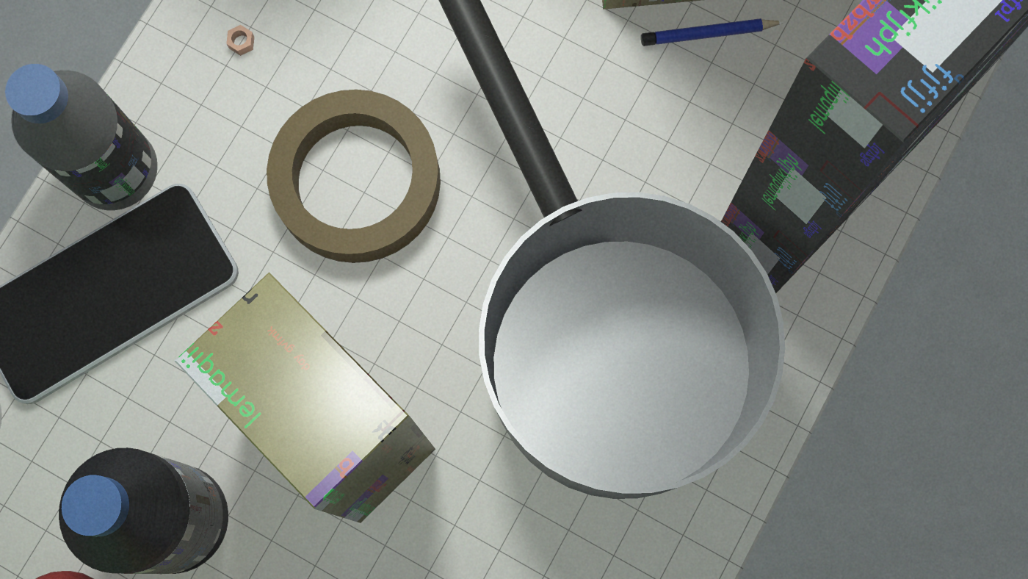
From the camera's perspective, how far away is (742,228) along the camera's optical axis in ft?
2.512

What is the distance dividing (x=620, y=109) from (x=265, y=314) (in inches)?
12.17

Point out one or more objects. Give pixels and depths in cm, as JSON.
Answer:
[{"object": "box", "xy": [305, 403], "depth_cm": 64.4}, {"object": "bottle", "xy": [142, 513], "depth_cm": 67.8}]

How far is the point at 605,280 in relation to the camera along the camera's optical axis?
2.721ft

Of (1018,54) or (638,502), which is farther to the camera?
(1018,54)

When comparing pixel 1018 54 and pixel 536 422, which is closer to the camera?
pixel 536 422

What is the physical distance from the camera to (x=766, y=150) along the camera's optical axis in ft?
2.124

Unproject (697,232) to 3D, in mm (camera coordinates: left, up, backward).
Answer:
(-108, 34, -773)

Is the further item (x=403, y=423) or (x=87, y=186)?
(x=87, y=186)

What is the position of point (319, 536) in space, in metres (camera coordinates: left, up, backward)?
(0.119, -0.151, -0.802)

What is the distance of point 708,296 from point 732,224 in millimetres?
67

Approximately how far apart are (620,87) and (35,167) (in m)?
1.170

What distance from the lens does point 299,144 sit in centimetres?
83.1

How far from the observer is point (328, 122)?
840 mm

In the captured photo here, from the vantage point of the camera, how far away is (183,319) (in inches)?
32.78

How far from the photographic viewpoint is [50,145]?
74.2 cm

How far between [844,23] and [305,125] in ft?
1.303

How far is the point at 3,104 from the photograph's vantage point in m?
1.803
